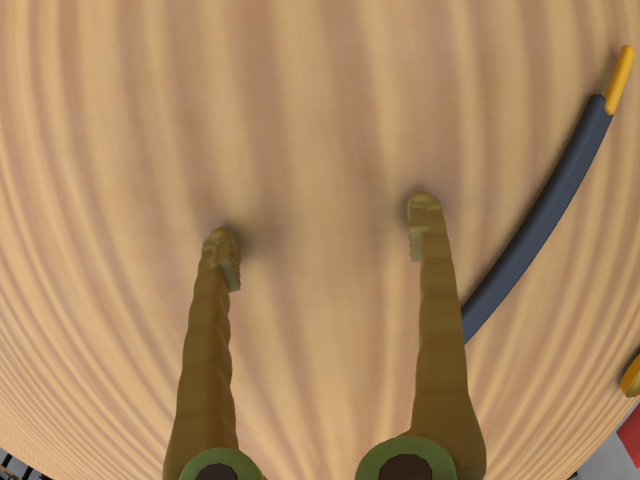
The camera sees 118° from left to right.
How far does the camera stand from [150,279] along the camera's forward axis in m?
0.193

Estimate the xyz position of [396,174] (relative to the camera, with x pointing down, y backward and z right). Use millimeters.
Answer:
(-35, -162, 41)

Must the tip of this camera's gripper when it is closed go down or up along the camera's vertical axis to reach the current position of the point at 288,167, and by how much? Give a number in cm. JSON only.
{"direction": "up", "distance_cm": 3.2}

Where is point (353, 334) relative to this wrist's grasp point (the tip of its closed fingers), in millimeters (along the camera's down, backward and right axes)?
(73, -35, 23)

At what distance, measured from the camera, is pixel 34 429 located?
0.379 meters

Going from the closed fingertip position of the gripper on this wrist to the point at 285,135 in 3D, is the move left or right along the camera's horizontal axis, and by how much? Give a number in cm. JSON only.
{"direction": "left", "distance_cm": 1.8}

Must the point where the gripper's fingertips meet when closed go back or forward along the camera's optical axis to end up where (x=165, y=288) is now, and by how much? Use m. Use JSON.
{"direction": "forward", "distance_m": 0.022}

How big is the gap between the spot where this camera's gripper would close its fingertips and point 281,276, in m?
0.041

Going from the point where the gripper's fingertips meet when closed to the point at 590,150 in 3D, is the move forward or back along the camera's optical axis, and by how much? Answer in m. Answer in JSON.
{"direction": "back", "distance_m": 0.038}

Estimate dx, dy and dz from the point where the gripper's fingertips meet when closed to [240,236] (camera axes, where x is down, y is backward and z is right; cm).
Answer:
(0.5, -0.5, -4.7)

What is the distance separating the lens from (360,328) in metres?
0.206

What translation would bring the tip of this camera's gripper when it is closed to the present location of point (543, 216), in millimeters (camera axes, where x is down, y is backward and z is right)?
(-8, 18, 136)

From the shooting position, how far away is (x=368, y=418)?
0.255m

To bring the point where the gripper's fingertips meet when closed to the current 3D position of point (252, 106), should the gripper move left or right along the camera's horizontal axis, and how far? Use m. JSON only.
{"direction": "left", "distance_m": 0.035}

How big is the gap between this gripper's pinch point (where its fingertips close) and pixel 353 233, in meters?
0.019

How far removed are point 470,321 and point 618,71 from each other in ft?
0.661

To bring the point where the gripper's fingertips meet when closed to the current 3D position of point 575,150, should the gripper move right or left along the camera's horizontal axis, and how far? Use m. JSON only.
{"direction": "right", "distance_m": 0.155}

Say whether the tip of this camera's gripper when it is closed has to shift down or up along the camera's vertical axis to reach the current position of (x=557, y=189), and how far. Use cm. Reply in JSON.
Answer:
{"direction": "up", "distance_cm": 2.4}
